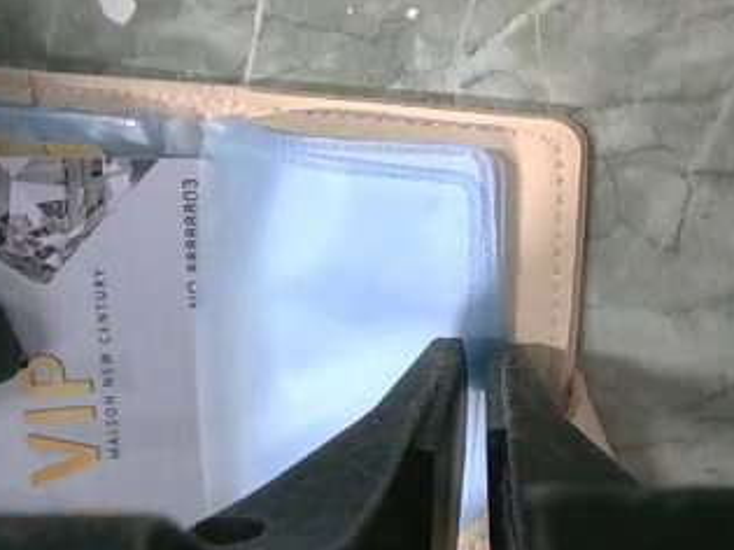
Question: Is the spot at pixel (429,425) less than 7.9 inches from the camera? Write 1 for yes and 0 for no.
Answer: 1

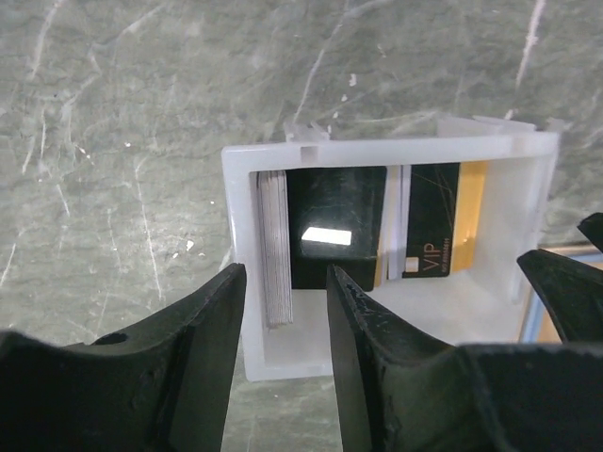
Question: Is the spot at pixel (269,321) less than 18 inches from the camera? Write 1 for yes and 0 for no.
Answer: 1

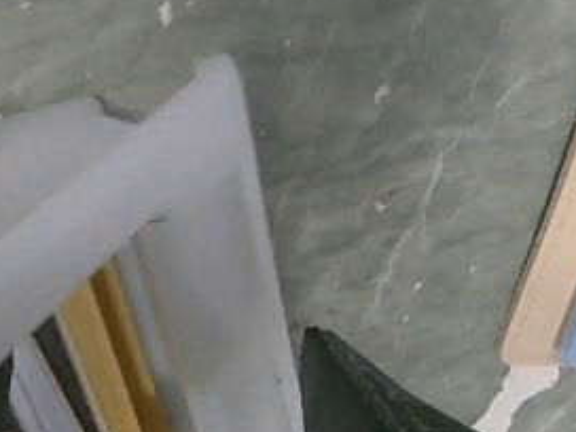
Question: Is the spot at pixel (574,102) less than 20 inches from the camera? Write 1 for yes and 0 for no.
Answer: 1

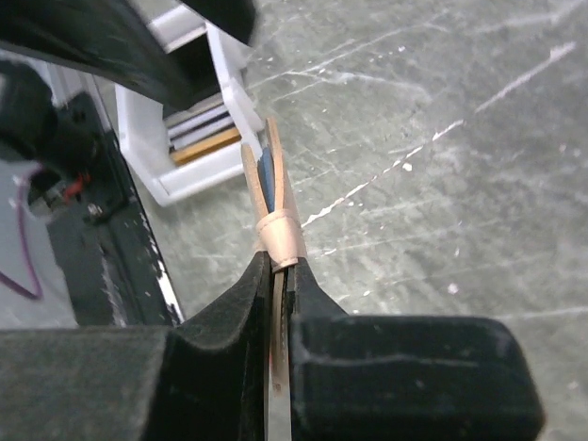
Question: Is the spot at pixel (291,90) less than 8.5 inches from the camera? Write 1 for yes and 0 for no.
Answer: 0

